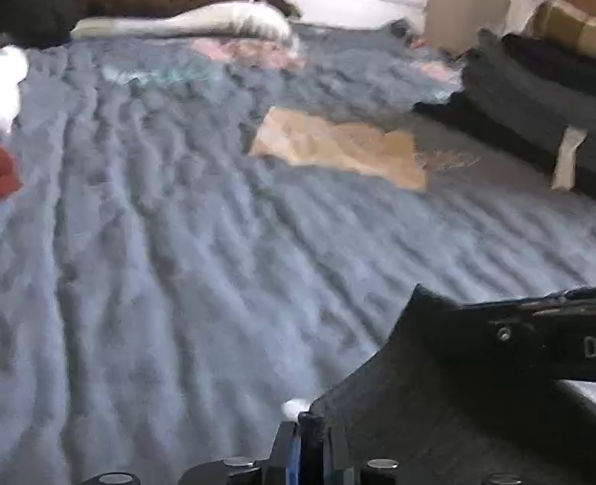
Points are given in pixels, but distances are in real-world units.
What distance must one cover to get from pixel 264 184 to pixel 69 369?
0.893 ft

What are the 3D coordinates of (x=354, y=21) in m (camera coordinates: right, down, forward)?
(0.153, -0.617, 1.506)

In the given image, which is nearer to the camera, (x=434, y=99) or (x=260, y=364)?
(x=260, y=364)

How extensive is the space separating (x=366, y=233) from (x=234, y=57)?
671 mm

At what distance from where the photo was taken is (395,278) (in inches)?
14.33

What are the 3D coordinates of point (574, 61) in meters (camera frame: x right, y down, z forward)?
(0.311, -0.213, 0.576)

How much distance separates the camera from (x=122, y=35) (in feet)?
3.335

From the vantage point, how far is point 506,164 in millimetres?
633

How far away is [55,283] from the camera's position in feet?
0.961

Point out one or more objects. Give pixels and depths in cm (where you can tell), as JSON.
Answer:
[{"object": "dark grey garment", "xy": [490, 428]}, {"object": "grey quilted bed", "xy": [163, 283], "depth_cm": 31.2}]

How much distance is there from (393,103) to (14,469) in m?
0.744

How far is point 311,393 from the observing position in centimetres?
24.9

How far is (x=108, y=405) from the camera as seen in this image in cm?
22.1

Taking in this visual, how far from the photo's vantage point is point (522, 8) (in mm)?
1446

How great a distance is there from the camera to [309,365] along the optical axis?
0.881ft

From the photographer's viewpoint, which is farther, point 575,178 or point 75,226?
point 575,178

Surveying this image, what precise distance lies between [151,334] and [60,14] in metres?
0.854

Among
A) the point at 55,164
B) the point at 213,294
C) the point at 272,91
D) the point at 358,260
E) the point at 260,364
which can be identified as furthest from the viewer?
the point at 272,91
